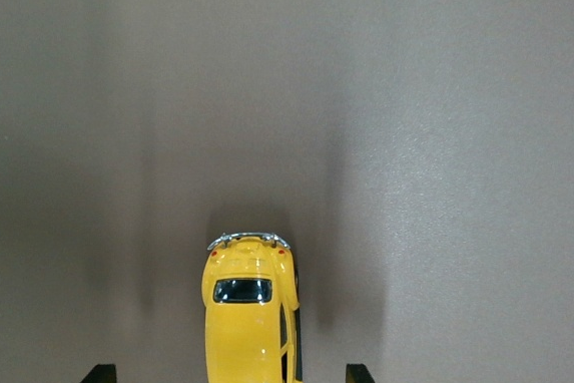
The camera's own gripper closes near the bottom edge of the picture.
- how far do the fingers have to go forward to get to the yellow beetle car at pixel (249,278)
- Approx. 1.1 cm.
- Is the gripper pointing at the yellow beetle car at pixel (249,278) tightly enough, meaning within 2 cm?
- no
